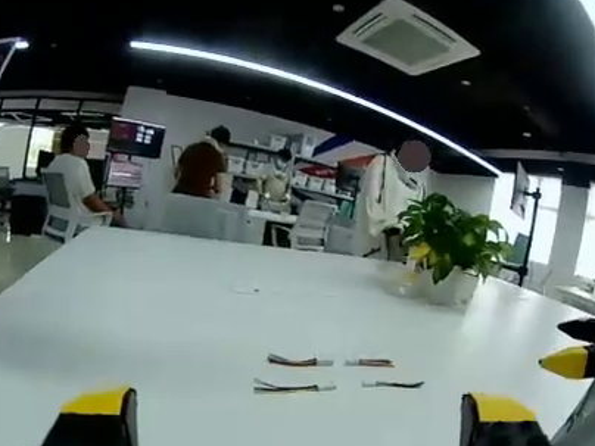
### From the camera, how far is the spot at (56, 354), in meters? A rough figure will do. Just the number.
0.26

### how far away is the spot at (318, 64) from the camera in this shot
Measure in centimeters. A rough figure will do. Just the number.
362

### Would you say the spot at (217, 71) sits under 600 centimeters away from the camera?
Yes

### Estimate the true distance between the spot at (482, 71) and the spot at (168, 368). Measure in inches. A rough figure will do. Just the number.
141

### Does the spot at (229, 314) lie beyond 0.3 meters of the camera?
Yes

